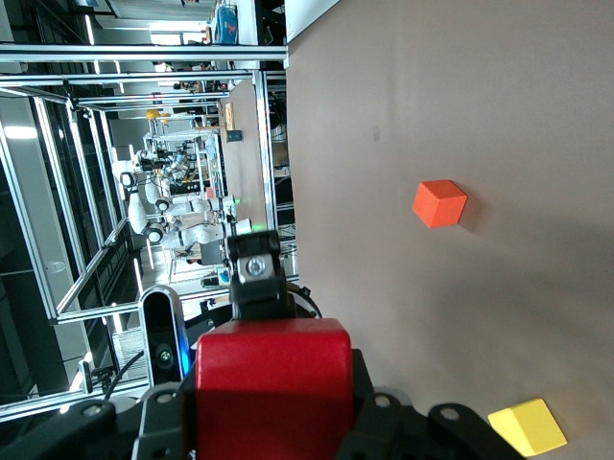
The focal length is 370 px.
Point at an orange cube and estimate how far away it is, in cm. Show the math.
Location: (439, 202)
Opposite edges: (416, 196), (462, 211)
Size in the image = √((462 - 416)² + (211 - 196)²) = 48 px
Physical size ≈ 6.7 cm
Depth = focal length · physical size / size in the image = 370 · 6.7 / 48 = 51.6 cm
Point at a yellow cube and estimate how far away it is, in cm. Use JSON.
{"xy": [522, 425], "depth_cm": 41.5}
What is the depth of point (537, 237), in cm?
41.2
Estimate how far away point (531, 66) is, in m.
0.391
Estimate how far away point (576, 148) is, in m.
0.357
